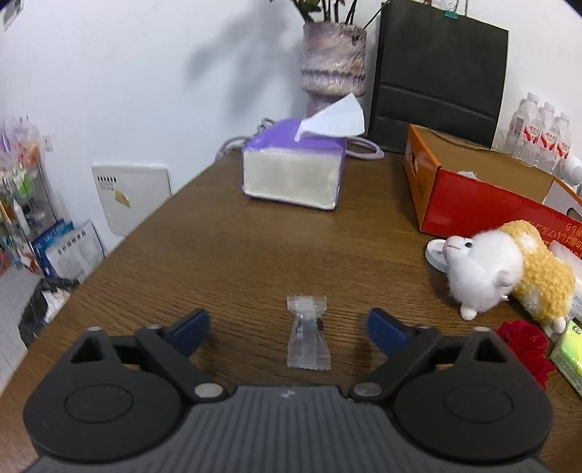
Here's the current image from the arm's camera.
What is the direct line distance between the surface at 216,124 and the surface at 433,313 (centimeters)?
Estimated: 68.1 cm.
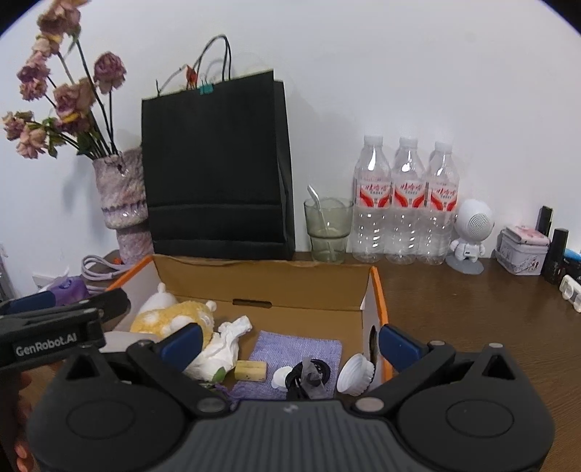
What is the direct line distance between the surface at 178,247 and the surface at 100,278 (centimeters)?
Estimated: 19.7 cm.
